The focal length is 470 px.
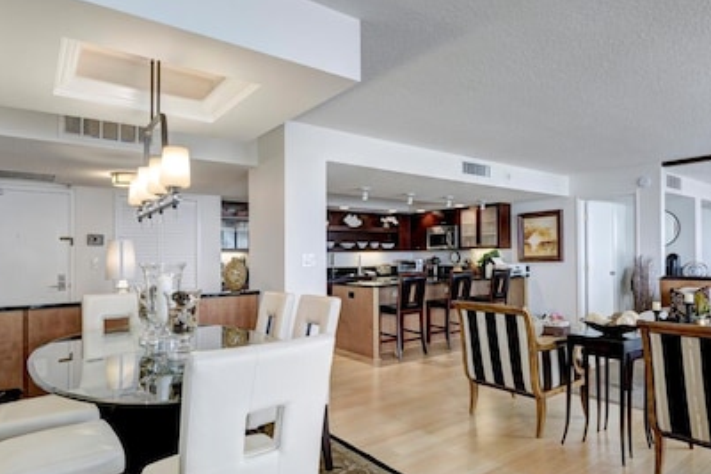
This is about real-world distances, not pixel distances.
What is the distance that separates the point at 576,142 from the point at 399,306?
2.74 m

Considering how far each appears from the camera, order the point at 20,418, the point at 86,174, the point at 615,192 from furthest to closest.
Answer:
1. the point at 615,192
2. the point at 86,174
3. the point at 20,418

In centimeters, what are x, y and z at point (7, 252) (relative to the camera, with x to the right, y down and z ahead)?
(-377, 20, 565)

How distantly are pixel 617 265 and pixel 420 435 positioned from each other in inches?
223

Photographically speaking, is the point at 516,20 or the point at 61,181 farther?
the point at 61,181

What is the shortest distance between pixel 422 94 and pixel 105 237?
4.59 metres

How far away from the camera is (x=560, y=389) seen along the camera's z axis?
2993 mm

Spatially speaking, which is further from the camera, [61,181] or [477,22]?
[61,181]

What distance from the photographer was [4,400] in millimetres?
2529

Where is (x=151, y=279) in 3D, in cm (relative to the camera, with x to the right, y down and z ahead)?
(-114, 25, 283)

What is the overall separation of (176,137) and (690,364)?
434 centimetres

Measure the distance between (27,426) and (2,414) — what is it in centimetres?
19

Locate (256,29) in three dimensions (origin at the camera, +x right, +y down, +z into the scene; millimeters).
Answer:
(-429, -942, 2251)

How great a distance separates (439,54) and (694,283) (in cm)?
383

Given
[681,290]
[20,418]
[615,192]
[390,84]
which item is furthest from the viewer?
[615,192]

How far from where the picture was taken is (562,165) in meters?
6.32

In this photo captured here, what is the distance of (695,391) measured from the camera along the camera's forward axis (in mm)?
2081

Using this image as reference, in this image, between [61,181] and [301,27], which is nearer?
[301,27]

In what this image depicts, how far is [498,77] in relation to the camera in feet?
10.5

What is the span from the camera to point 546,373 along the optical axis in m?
2.96

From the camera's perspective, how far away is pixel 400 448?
9.41 feet

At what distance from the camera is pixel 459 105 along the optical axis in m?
3.86

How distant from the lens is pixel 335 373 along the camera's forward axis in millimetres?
4782
